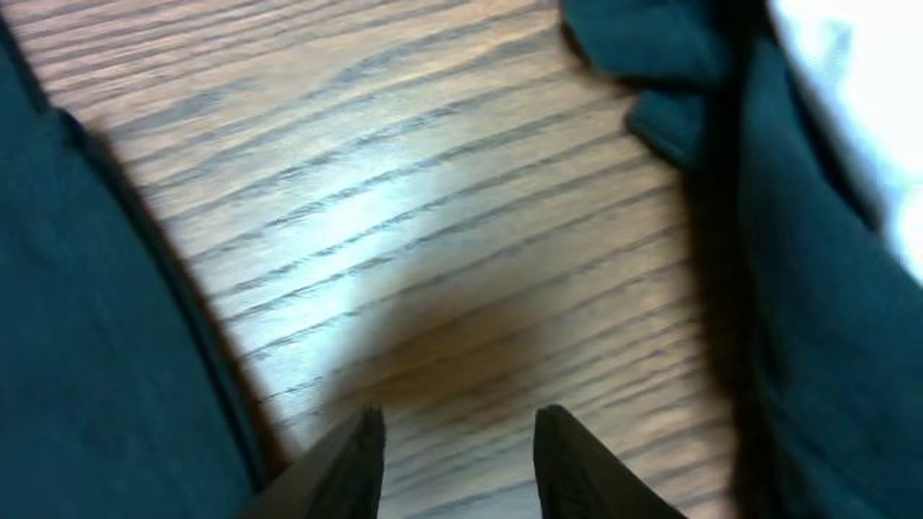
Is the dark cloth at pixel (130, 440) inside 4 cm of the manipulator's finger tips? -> no
